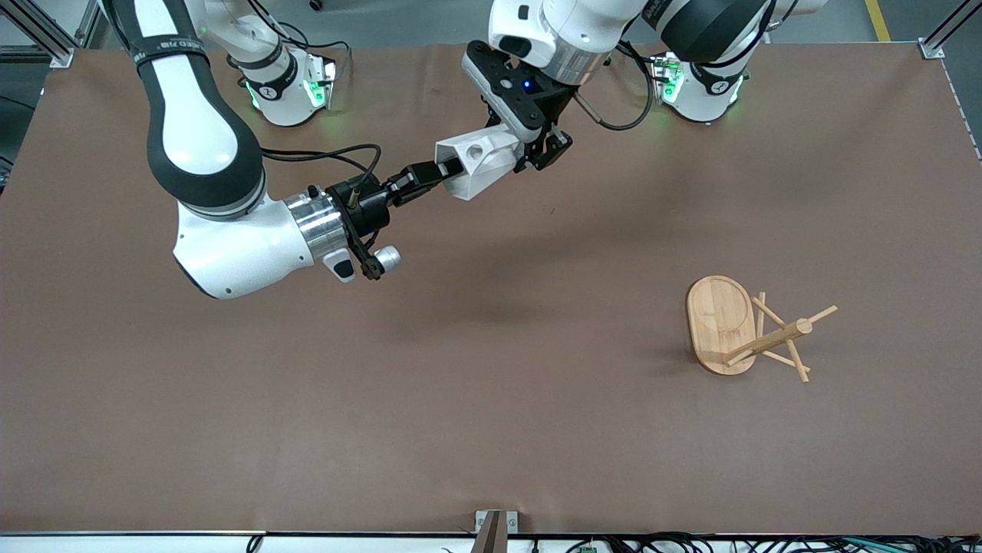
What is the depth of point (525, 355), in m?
1.08
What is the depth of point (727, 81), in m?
1.15
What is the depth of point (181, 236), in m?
0.56
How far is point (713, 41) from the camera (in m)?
0.48
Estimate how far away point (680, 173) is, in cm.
123.1
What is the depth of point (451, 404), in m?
1.05
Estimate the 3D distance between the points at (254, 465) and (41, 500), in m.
0.42
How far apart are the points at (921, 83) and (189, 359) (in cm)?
193.8
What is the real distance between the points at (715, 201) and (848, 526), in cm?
71.5
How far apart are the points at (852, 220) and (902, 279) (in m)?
0.17
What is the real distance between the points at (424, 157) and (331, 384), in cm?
59.0
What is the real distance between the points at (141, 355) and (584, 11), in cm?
114.3
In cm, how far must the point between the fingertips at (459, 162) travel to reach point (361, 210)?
16.6
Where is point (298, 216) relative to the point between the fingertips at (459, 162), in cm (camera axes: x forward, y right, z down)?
-12.4, -18.0, 9.1
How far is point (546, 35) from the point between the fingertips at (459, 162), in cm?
24.3
